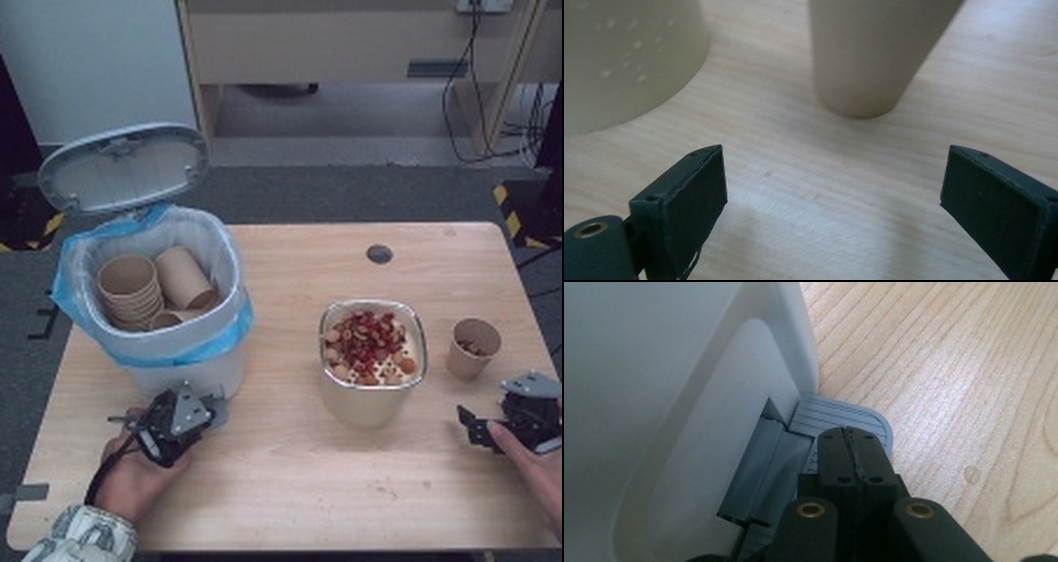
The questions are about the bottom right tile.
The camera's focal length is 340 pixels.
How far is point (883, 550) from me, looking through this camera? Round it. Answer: roughly 8cm
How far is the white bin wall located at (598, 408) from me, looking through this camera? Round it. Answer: roughly 5cm
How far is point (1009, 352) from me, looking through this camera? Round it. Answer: roughly 13cm
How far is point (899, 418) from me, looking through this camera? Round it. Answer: roughly 12cm
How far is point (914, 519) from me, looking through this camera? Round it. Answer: roughly 6cm
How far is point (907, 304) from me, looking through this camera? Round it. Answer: roughly 15cm
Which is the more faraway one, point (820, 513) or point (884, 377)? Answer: point (884, 377)
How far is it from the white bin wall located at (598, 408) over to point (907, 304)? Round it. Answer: roughly 13cm
